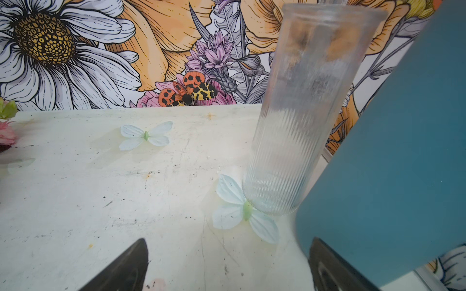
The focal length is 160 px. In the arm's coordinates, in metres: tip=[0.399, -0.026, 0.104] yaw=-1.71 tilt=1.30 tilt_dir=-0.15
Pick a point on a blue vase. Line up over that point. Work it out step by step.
Blue vase: pixel (391, 164)
Where the gripper would land: (223, 288)
Error right in the image ≈ 0.100 m
Error up in the image ≈ 0.032 m
Image right, in the arm's axes = (cos(yaw), sin(yaw)) = (cos(-1.71), sin(-1.71)) = (-0.139, -0.990)
Image up, in the arm's axes = (-sin(yaw), cos(yaw)) = (0.990, -0.139)
Move = error right * image right + error up * image up = 0.100 * (-0.139, -0.990) + 0.032 * (0.990, -0.139) = (0.018, -0.103) m
Goal = tip + move = (0.399, -0.026) + (0.018, -0.103) = (0.417, -0.129) m
Distance to move = sqrt(0.018^2 + (-0.103)^2) = 0.105 m
Lined up before the move (within 0.02 m)? 0.105 >= 0.02, so no
